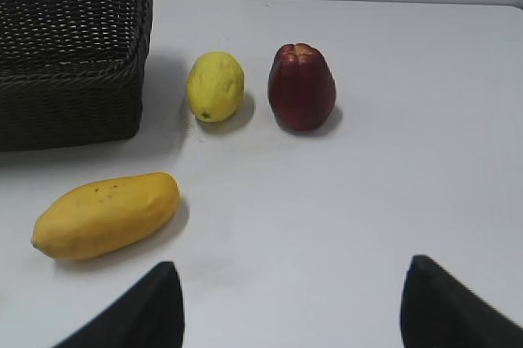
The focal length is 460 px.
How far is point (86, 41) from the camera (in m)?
0.54
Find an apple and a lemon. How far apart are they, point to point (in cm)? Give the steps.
Apple: pixel (302, 92), depth ~ 45.7 cm
Lemon: pixel (216, 78), depth ~ 46.6 cm
Offset across the image ~ 8.8 cm
Depth offset = 46.6 - 45.7 = 0.9 cm
Straight-line distance = sqrt(offset across the image**2 + depth offset**2) = sqrt(8.8**2 + 0.9**2) = 8.8 cm
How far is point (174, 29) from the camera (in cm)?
61.1
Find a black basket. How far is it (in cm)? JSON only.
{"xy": [73, 50], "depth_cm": 54.1}
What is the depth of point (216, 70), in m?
0.47
